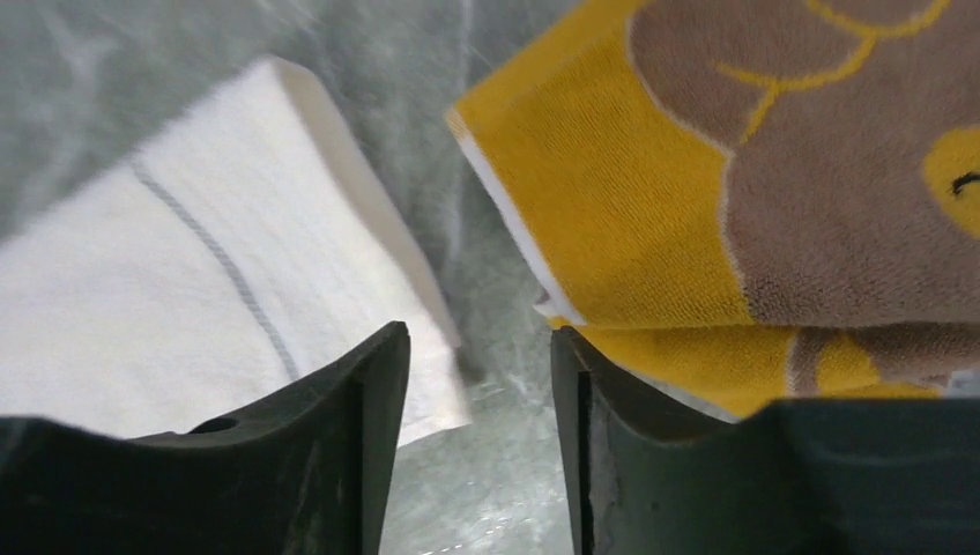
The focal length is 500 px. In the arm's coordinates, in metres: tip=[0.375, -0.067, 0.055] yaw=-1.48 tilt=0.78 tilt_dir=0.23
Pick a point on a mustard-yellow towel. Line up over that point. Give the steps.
Mustard-yellow towel: pixel (719, 145)
Spot straight below the gripper: (502, 309)
Error right in the picture ~ 0.075 m
Error up in the picture ~ 0.059 m
Picture right, in the arm's axes = (cos(yaw), sin(yaw)) = (cos(-1.48), sin(-1.48)) = (0.091, -0.996)
Picture up, in the arm's axes = (-sin(yaw), cos(yaw)) = (0.996, 0.091)
Move = error right * picture right + error up * picture up = 0.075 * (0.091, -0.996) + 0.059 * (0.996, 0.091) = (0.066, -0.069) m
Goal = tip + move = (0.375, -0.067) + (0.066, -0.069) = (0.441, -0.136) m
Distance to move = sqrt(0.066**2 + (-0.069)**2) = 0.095 m
Already lined up (within 0.02 m)? 0.095 >= 0.02, so no
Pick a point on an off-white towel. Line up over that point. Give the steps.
Off-white towel: pixel (225, 260)
Spot straight below the gripper: (502, 309)
Error right in the picture ~ -0.118 m
Error up in the picture ~ 0.020 m
Picture right, in the arm's axes = (cos(yaw), sin(yaw)) = (cos(-1.48), sin(-1.48)) = (0.091, -0.996)
Picture up, in the arm's axes = (-sin(yaw), cos(yaw)) = (0.996, 0.091)
Move = error right * picture right + error up * picture up = -0.118 * (0.091, -0.996) + 0.020 * (0.996, 0.091) = (0.009, 0.119) m
Goal = tip + move = (0.375, -0.067) + (0.009, 0.119) = (0.384, 0.052) m
Distance to move = sqrt(0.009**2 + 0.119**2) = 0.119 m
Already lined up (within 0.02 m)? 0.119 >= 0.02, so no
